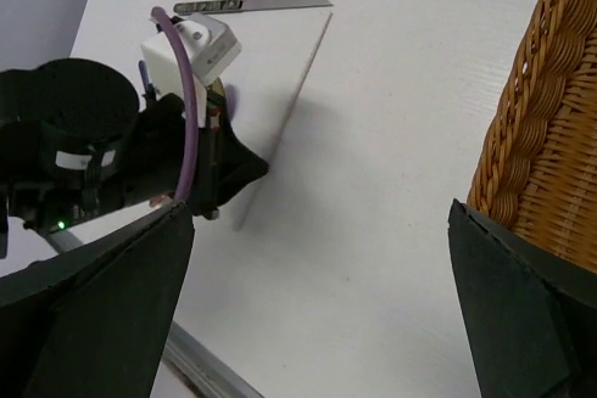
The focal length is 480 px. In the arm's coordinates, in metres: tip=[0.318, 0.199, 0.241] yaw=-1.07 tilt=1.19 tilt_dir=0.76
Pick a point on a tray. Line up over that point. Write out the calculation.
Tray: pixel (547, 78)
Spot straight below the gripper: (508, 243)
Gap right in the image ≈ 0.042 m
Gap up in the image ≈ 0.099 m
Image right, in the arm's axes = (cos(yaw), sin(yaw)) = (cos(-1.07), sin(-1.07)) = (0.480, -0.877)
Image up, in the arm's axes = (-sin(yaw), cos(yaw)) = (0.877, 0.480)
Move = gap right × image right + gap up × image up = 0.042 × (0.480, -0.877) + 0.099 × (0.877, 0.480) = (0.107, 0.011) m
Target = tip + move = (0.318, 0.199) + (0.107, 0.011) = (0.425, 0.210) m
Length of the move = √(0.107² + 0.011²) = 0.108 m
Lined up to begin with (within 0.02 m)? 0.108 ≥ 0.02, so no
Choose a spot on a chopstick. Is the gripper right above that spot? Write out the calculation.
Chopstick: pixel (303, 78)
Spot straight below the gripper: (508, 243)
Gap right in the image ≈ -0.180 m
Gap up in the image ≈ 0.161 m
Image right, in the arm's axes = (cos(yaw), sin(yaw)) = (cos(-1.07), sin(-1.07)) = (0.480, -0.877)
Image up, in the arm's axes = (-sin(yaw), cos(yaw)) = (0.877, 0.480)
Move = gap right × image right + gap up × image up = -0.180 × (0.480, -0.877) + 0.161 × (0.877, 0.480) = (0.055, 0.235) m
Target = tip + move = (0.318, 0.199) + (0.055, 0.235) = (0.373, 0.434) m
Length of the move = √(0.055² + 0.235²) = 0.241 m
Lined up (within 0.02 m)? 0.241 ≥ 0.02, so no
